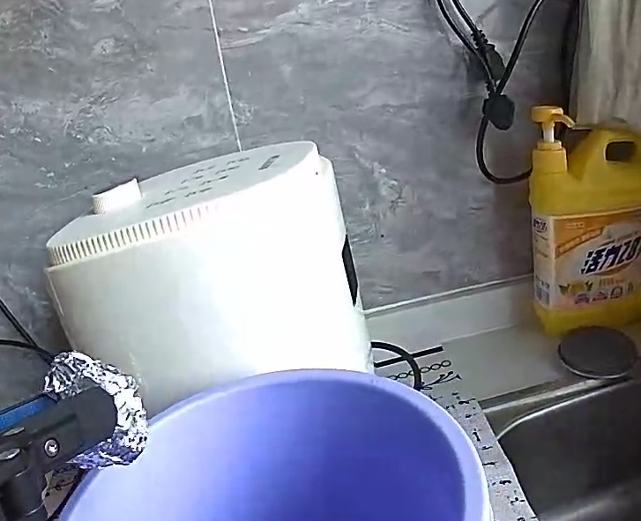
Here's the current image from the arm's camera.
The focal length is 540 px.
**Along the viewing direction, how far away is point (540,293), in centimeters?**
53.7 centimeters.

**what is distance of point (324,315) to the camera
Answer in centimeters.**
33.8 centimeters.

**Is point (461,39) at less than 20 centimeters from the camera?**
No.

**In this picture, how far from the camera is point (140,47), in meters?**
0.471 meters.

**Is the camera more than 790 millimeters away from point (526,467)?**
No.

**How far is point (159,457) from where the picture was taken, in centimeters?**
26.6 centimeters.

